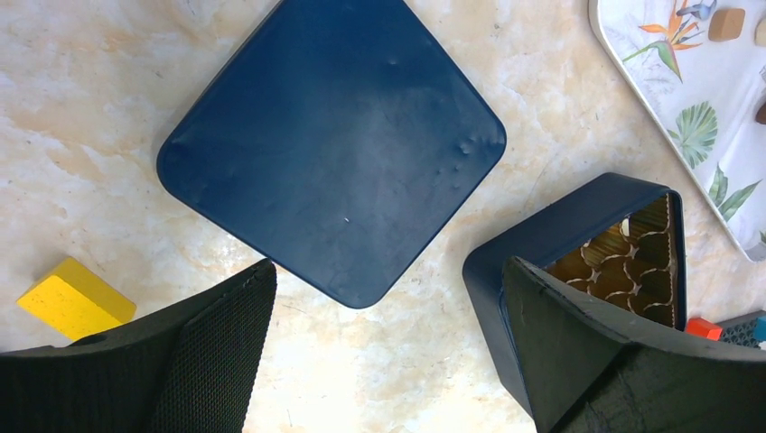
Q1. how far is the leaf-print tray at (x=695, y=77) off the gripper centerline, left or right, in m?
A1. right by 0.282

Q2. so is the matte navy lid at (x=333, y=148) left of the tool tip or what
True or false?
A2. True

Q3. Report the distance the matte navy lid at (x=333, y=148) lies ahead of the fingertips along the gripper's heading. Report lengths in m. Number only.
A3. 0.121

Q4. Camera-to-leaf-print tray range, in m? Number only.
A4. 0.356

